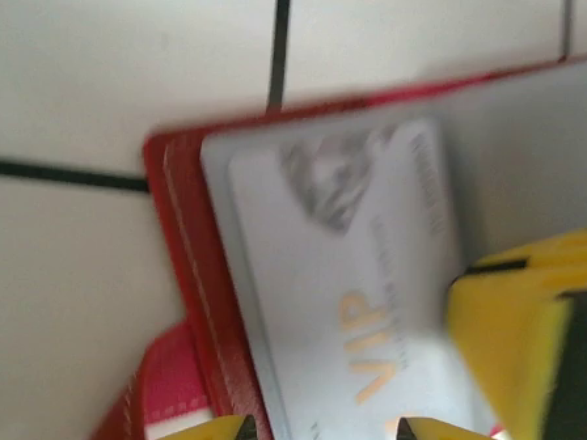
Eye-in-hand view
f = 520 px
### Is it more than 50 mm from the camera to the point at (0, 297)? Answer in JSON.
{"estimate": true}

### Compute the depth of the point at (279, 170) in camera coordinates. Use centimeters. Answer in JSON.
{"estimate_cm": 12.1}

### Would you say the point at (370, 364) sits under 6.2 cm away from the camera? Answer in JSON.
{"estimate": false}

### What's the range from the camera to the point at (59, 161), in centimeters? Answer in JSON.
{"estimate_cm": 10.7}

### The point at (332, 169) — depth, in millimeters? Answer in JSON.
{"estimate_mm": 126}

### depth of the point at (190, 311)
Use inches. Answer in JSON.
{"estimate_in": 4.4}

